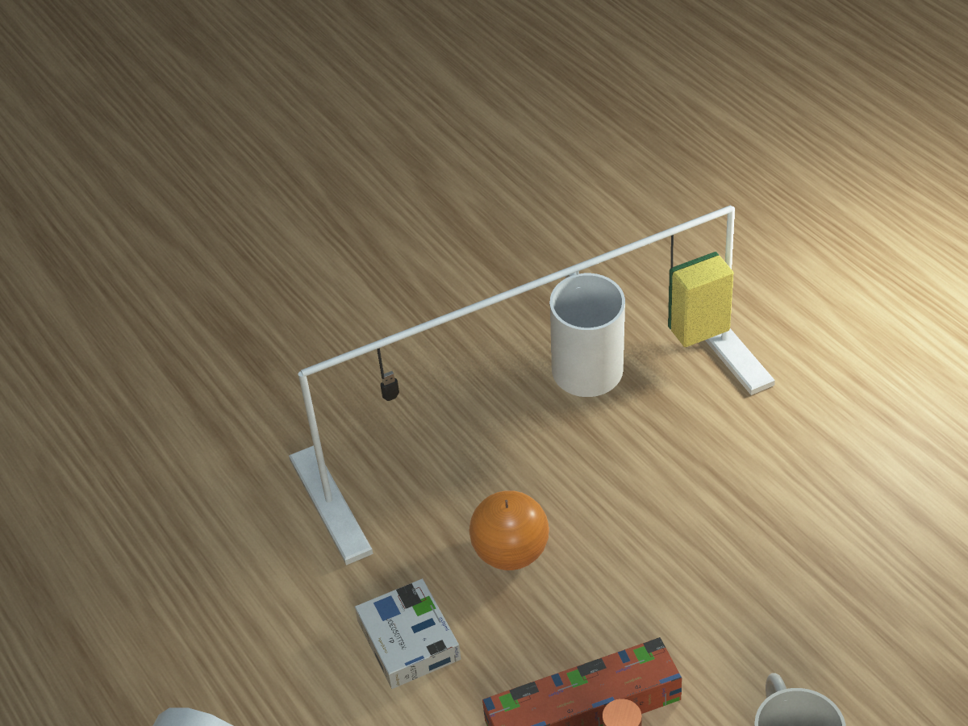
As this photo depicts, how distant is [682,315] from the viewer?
1.747 meters

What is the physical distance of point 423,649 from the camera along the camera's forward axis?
5.173 feet

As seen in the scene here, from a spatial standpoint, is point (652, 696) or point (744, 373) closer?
point (652, 696)

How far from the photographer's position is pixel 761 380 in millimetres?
1807

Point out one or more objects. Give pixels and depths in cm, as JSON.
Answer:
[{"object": "box", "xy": [590, 690], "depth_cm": 151.9}, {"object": "mug", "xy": [587, 348], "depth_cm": 165.4}]

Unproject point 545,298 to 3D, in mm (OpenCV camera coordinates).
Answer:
(72, -76, 1937)

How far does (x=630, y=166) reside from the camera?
2.092 metres

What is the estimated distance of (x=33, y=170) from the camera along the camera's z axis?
7.117ft

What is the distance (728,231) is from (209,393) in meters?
0.606

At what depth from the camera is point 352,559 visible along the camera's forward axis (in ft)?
5.517

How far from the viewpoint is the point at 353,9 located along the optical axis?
2.377m

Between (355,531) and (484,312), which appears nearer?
(355,531)

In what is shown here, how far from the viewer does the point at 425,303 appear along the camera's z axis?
6.379 ft

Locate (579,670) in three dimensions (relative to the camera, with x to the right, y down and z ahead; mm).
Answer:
(88, 285, 1534)

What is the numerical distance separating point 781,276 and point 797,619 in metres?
0.484

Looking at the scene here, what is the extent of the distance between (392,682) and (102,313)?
65.2 cm

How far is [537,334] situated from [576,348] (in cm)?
24.3

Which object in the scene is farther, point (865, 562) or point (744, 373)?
point (744, 373)
